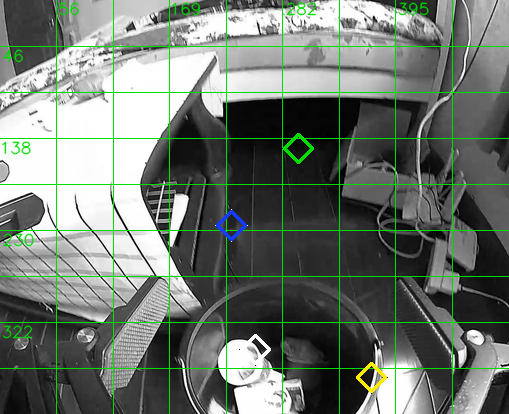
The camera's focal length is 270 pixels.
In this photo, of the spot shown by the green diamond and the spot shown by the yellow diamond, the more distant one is the spot shown by the green diamond.
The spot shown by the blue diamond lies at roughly 751 mm from the camera.
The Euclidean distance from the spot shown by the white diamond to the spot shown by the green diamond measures 789 mm.
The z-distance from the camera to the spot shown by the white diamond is 367 mm.
